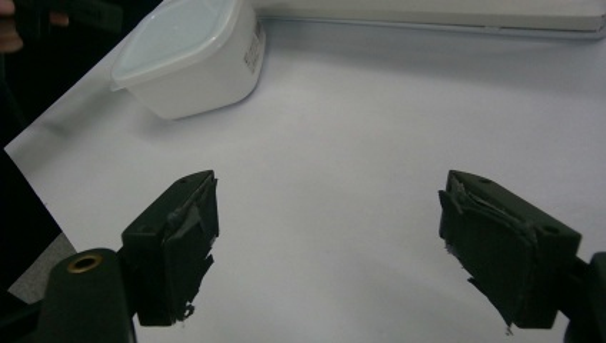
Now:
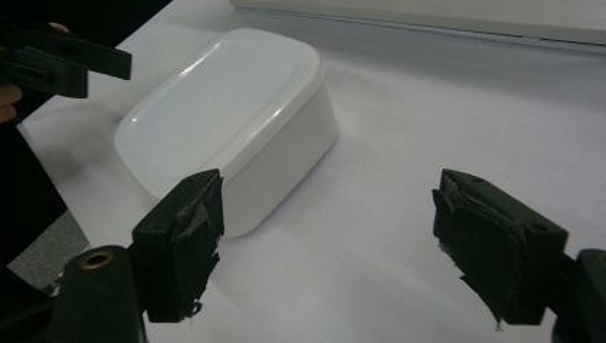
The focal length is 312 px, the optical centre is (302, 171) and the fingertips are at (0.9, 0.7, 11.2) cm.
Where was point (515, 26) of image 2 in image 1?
[476, 16]
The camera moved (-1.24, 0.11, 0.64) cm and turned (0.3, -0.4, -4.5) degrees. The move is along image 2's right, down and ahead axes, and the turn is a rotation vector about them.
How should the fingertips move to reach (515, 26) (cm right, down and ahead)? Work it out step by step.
Match in image 1: (476, 16)
Lens distortion: small
With the camera's turn undone = (476, 16) rotated by (-0.3, 0.4, 4.5) degrees = (490, 32)
Disparity in x = 490 - 515 = -25 px
Pixels from centre = 490 - 302 = 188 px
Depth = (focal length * move right - pixels from centre * move ahead) / disparity = (312 * (-1.24) - 188 * 0.64) / (-25) = (-386.88 - 120.32) / (-25) = -507.2 / (-25) = 20.3 cm
Right of the camera ≈ 14.0 cm
Down from the camera ≈ -9.5 cm
From the fingertips = (right, down, depth) - fingertips = (14.0, -9.5, 20.3) - (0.9, 0.7, 11.2) = (13.1, -10.2, 9.1) cm
Between the fingers? no
